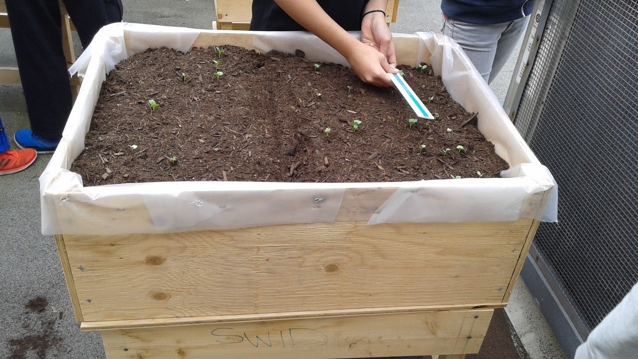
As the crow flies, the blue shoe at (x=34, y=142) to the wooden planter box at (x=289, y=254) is 5 feet.
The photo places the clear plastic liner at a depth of 4 feet.
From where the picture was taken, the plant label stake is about 5 feet away.
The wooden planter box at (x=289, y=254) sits 4 feet from the camera.
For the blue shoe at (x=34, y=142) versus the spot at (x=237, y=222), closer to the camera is the spot at (x=237, y=222).
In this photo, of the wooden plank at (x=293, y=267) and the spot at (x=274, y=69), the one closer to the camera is the wooden plank at (x=293, y=267).
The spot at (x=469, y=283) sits 5 feet from the camera.
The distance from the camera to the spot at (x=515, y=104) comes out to 7 feet.
